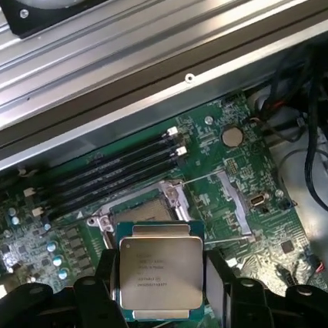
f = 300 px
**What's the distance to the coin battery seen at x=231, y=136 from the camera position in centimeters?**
30.7

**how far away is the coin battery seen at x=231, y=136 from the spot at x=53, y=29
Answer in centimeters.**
22.5

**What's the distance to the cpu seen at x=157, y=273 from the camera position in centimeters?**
13.7

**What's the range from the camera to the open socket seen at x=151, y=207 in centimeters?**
29.8

